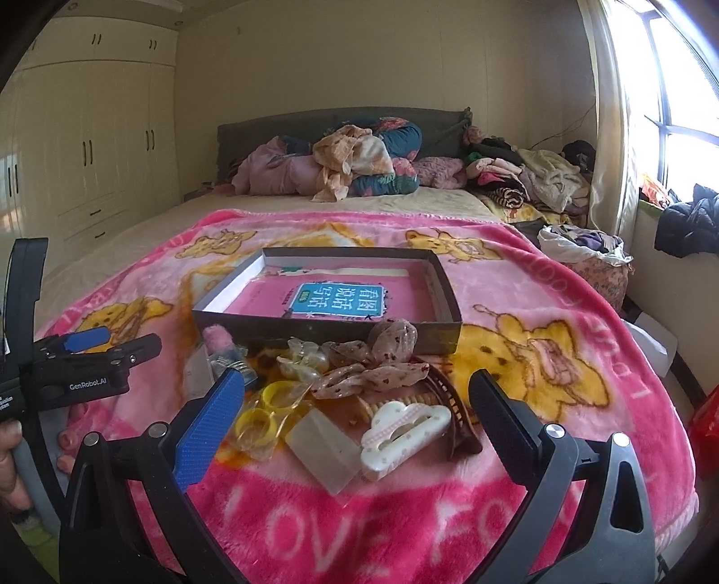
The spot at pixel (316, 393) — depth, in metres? About 0.210 m.
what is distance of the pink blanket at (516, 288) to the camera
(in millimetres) About 406 mm.
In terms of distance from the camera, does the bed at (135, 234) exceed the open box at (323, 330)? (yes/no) Yes.
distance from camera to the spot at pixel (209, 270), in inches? About 19.1 in.
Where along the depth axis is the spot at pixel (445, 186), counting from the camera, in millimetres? About 1573 mm.
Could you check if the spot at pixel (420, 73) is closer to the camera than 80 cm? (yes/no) No.
